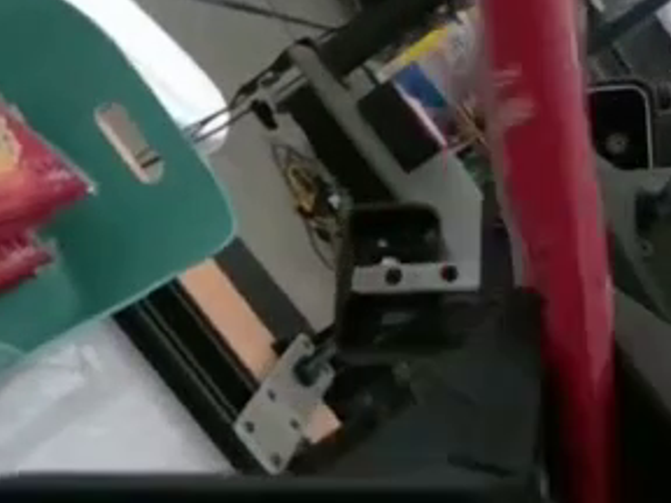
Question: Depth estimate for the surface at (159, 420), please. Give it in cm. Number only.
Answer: 53.0

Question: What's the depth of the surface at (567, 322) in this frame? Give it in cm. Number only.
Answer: 8.0

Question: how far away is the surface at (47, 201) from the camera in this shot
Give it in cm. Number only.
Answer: 42.2

